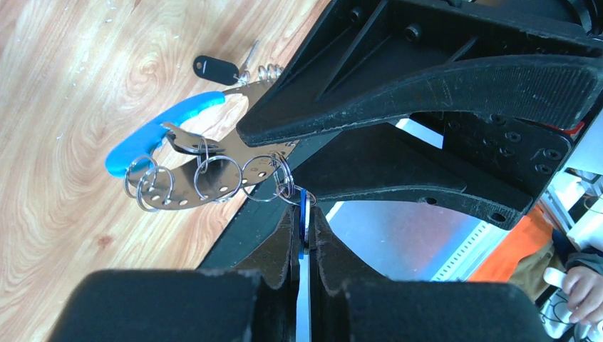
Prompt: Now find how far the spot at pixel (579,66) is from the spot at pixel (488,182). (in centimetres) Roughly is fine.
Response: approximately 8 centimetres

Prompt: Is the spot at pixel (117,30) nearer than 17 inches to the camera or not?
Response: yes

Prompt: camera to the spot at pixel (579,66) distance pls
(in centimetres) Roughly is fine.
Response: approximately 8 centimetres

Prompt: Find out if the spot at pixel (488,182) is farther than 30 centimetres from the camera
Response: no

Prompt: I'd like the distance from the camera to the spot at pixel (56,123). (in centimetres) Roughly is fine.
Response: approximately 29 centimetres

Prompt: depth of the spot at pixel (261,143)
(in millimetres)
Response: approximately 126 millimetres

